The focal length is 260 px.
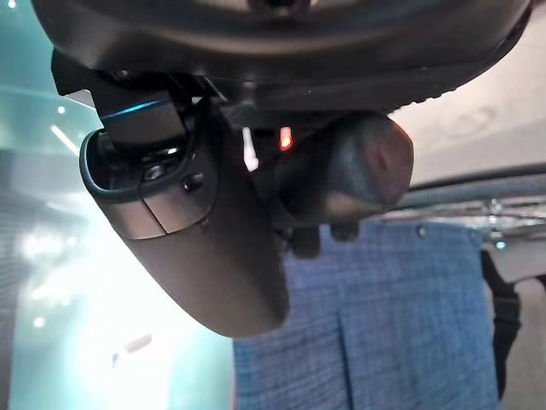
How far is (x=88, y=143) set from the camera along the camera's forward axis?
0.201ft

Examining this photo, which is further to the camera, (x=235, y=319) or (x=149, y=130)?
(x=235, y=319)

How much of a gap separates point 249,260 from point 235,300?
16mm

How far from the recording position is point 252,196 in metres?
0.072

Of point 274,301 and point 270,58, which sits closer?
point 270,58

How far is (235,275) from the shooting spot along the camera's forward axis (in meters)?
0.072

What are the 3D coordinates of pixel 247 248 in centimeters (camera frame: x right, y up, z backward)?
(-0.7, -1.0, -7.1)

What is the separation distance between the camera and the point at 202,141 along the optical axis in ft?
0.181

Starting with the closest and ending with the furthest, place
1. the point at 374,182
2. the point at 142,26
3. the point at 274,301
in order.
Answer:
the point at 142,26 < the point at 374,182 < the point at 274,301

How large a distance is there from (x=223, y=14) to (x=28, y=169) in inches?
16.14

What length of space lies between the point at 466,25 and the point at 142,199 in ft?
0.214

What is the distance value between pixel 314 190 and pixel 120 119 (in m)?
0.048

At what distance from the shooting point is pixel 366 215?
2.76 inches

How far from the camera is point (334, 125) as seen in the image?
0.223 feet

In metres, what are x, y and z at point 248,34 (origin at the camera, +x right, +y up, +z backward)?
(-0.004, 0.027, -0.039)

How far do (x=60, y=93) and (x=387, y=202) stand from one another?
0.077 m

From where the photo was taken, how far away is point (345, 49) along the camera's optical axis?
0.041 m

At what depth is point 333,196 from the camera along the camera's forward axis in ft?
0.224

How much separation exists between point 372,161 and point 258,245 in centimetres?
3.8

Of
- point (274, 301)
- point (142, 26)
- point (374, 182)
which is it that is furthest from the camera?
point (274, 301)

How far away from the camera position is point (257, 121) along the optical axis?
0.237 feet

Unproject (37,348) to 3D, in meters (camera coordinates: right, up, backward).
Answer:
(-0.265, -0.152, -0.287)
